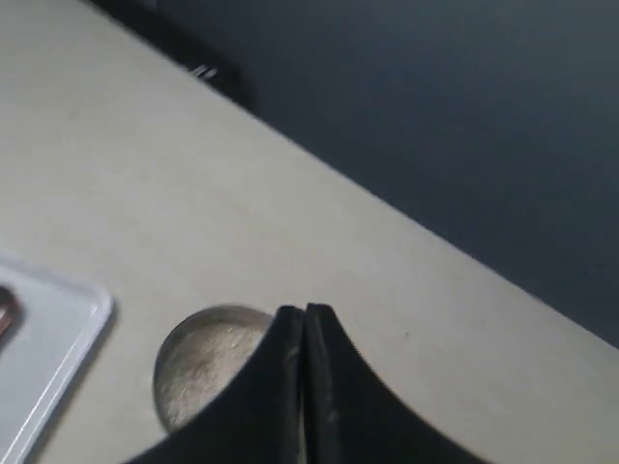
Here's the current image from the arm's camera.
- In this picture, how far from the camera is the spot at pixel (458, 437) in cm?
- The spot at pixel (458, 437) sits about 52.6 centimetres away.
- In this picture, how far from the camera is the spot at pixel (291, 42) in cm?
- The spot at pixel (291, 42) sits about 98.7 centimetres away.
- In this picture, how far from the camera is the spot at pixel (187, 326) in cm?
- The spot at pixel (187, 326) sits about 46.8 centimetres away.
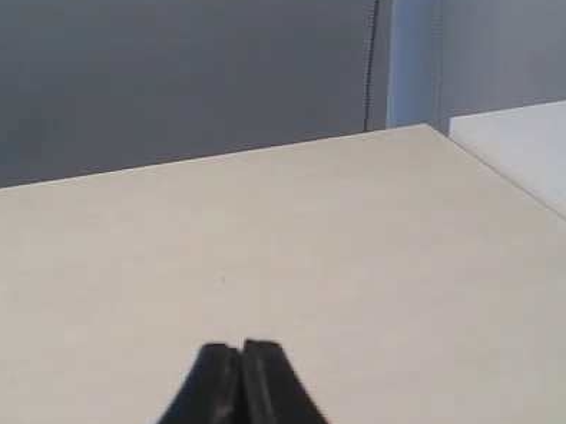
- In this picture, how far from the camera is the spot at pixel (23, 99) in cm?
- The spot at pixel (23, 99) sits about 85.9 centimetres away.
- In this picture, how far from the camera is the spot at pixel (59, 400) in cm?
- The spot at pixel (59, 400) sits about 40.1 centimetres away.
- In this picture, how far from the camera is the spot at pixel (523, 27) in cm?
- The spot at pixel (523, 27) sits about 95.7 centimetres away.
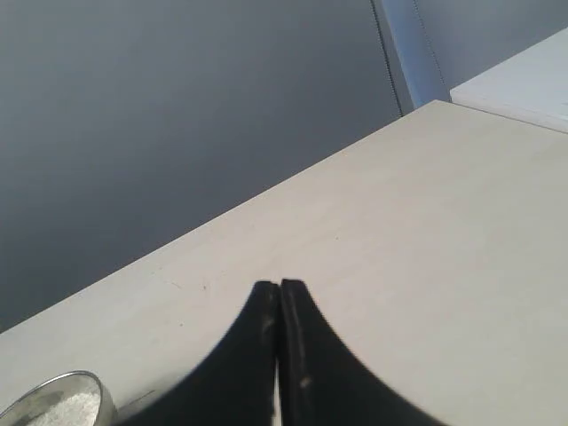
- In this picture, how far from the camera is the spot at pixel (34, 174) in cm?
- The spot at pixel (34, 174) sits about 84.0 centimetres away.
- In this picture, how far from the camera is the spot at pixel (232, 155) in cm?
- The spot at pixel (232, 155) sits about 92.5 centimetres away.
- In this picture, how far from the camera is the spot at pixel (112, 98) in cm?
- The spot at pixel (112, 98) sits about 82.9 centimetres away.
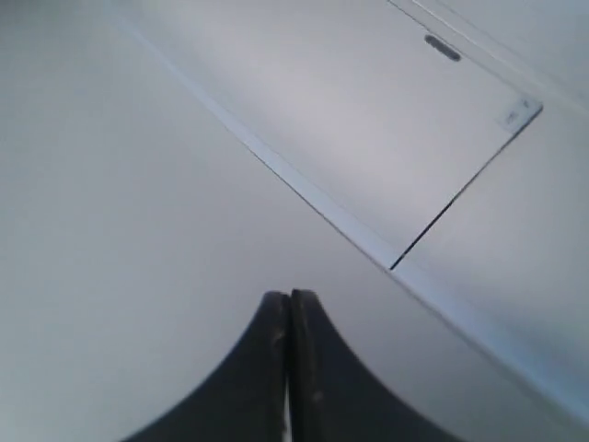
- In this picture, how far from the camera is the spot at pixel (583, 254) in cm?
- The spot at pixel (583, 254) sits about 104.3 centimetres away.
- In this picture, how far from the camera is the spot at pixel (313, 273) in cm?
- The spot at pixel (313, 273) sits about 100.8 centimetres away.
- In this picture, how far from the camera is the spot at pixel (502, 104) in cm?
- The spot at pixel (502, 104) sits about 131.0 centimetres away.
